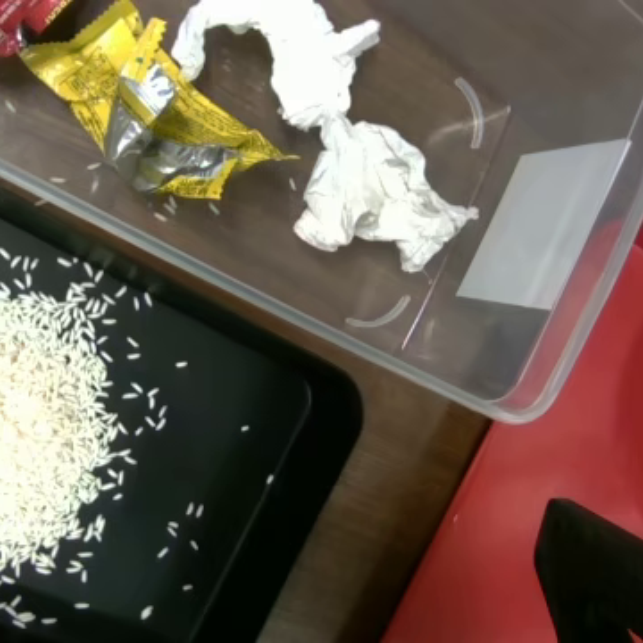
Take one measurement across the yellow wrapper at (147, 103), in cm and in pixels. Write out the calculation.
Actual span ≈ 8.8 cm
Endpoints: (82, 32), (222, 185)
Span in the image = √((222 - 82)² + (185 - 32)²) = 207 px
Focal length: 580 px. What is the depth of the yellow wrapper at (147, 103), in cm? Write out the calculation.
Distance from the camera = focal length × actual span / span in the image = 580 × 8.8 / 207 = 24.7 cm
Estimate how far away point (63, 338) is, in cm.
26.1
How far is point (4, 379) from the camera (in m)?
0.255
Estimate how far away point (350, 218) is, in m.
0.271
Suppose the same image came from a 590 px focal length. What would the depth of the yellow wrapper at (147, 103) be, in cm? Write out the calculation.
Distance from the camera = focal length × actual span / span in the image = 590 × 8.8 / 207 = 25.1 cm
